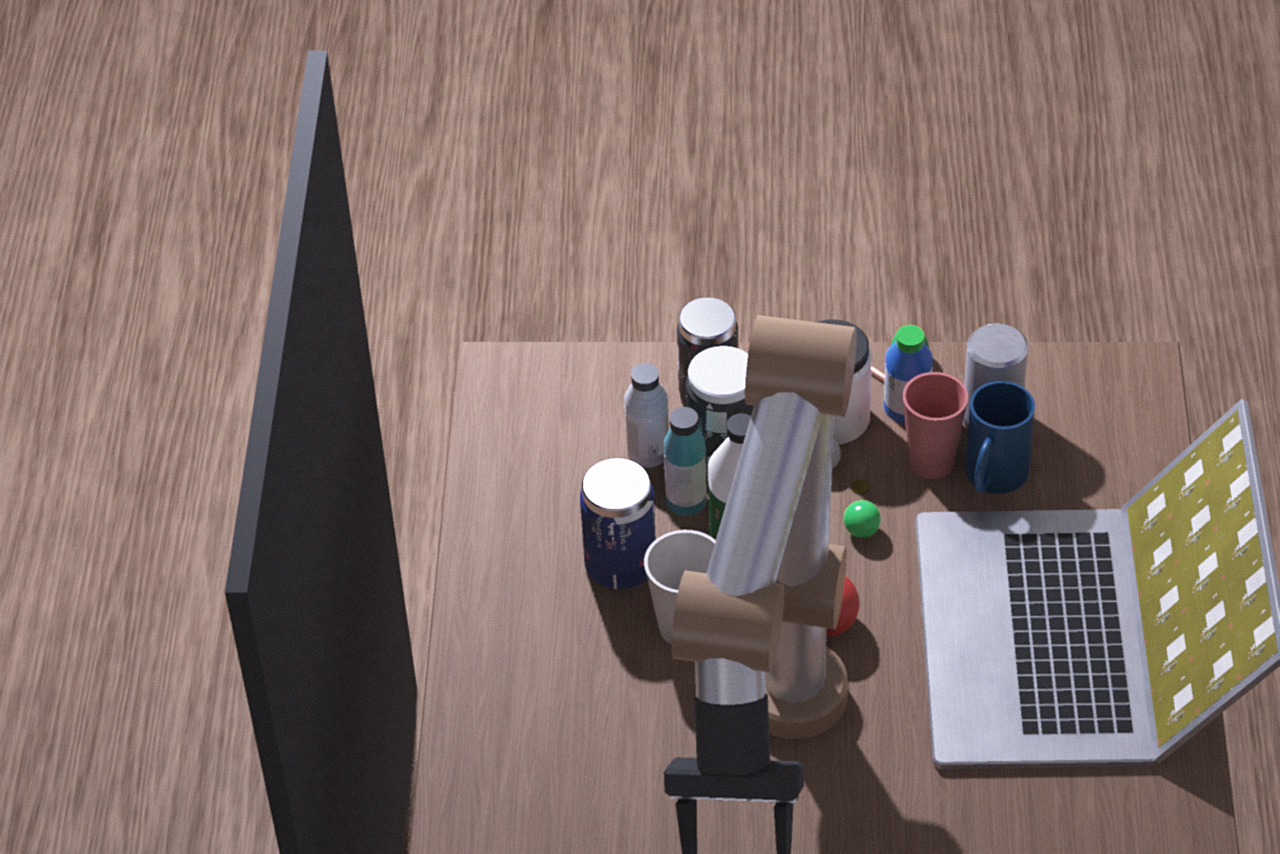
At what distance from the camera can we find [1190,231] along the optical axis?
4.57 m

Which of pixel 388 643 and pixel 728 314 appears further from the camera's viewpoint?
pixel 388 643

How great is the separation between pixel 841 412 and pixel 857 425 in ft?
1.89

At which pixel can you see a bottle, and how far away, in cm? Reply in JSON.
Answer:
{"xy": [685, 463], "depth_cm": 328.3}

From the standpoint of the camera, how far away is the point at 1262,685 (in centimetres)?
401.1

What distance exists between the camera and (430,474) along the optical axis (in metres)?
4.30

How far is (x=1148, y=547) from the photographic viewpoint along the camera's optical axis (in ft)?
10.64

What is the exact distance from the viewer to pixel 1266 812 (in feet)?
12.72

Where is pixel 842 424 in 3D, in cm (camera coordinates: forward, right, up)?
(337.7, 22.1, 0.3)

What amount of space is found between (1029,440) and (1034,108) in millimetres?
1544

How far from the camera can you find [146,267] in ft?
15.06

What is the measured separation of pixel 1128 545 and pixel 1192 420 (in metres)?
1.08

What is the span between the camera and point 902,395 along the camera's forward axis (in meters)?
3.39

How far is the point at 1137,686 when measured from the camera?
3.16 metres

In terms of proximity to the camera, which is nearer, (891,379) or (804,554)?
(804,554)

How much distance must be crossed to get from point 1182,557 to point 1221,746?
20.0 cm

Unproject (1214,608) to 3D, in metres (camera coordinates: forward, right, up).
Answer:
(3.097, 0.576, -0.182)

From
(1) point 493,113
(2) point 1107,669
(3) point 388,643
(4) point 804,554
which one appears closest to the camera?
(4) point 804,554
